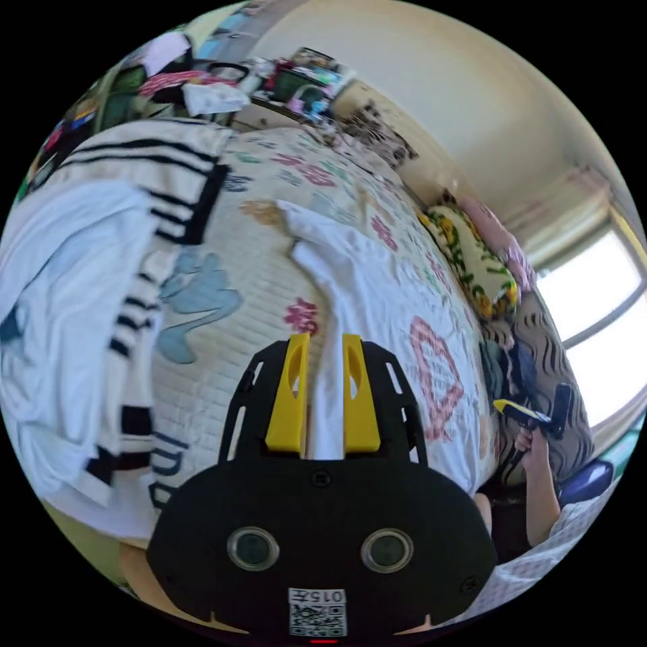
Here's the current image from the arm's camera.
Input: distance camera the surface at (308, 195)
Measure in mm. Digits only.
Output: 389
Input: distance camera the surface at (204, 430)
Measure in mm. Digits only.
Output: 140
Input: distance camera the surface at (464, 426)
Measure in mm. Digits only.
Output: 407
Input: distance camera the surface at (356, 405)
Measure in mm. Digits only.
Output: 75
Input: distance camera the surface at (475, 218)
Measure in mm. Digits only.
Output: 1156
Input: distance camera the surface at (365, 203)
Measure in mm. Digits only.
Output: 573
